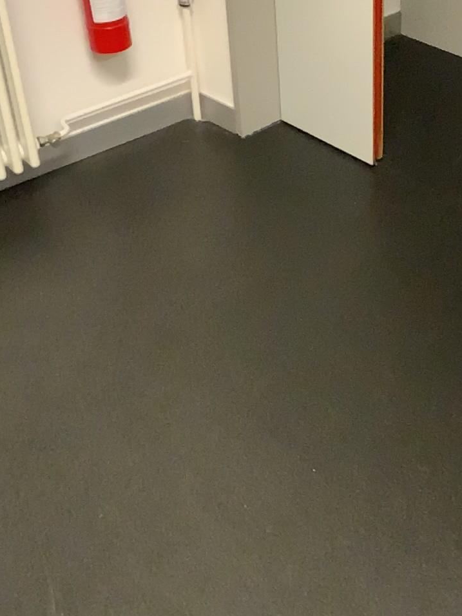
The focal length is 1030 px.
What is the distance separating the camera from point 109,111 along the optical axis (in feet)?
9.53

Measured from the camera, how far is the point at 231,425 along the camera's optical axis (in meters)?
2.00

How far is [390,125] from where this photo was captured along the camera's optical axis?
9.53 ft

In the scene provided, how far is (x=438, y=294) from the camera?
2.26 m

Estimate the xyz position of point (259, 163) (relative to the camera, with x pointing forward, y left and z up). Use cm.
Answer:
(279, -8, 39)

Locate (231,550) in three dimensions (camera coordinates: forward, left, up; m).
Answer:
(1.76, 0.00, -0.40)

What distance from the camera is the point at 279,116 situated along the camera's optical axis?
290cm

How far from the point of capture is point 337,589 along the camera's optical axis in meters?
1.68

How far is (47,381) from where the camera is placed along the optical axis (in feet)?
7.03

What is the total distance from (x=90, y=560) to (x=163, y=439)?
0.29m

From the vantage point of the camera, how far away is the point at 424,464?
73.7 inches

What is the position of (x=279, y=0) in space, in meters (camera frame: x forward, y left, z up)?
(2.70, -0.13, 0.83)

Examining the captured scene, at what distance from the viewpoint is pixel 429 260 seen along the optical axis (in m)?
2.37
